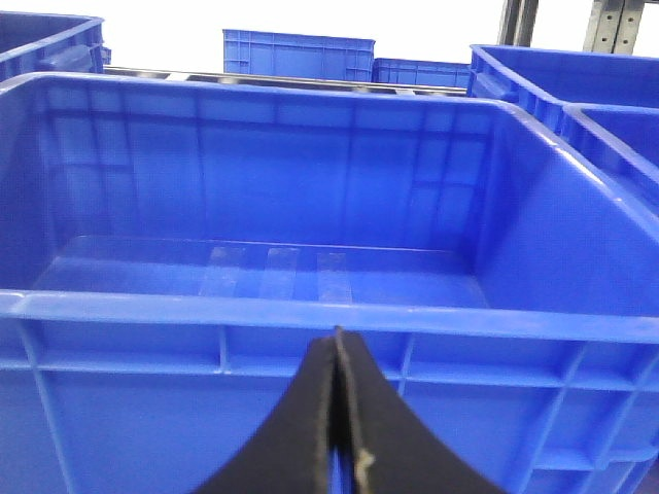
> Would you say the empty crate seen at (309, 314) or the point at (394, 168) is farther from the camera?
The point at (394, 168)
> 30 cm — is the point at (430, 330) closer than that to the camera? (Y/N)
Y
> The empty crate seen at (309, 314) to the point at (61, 85), how far?
Approximately 37.3 cm
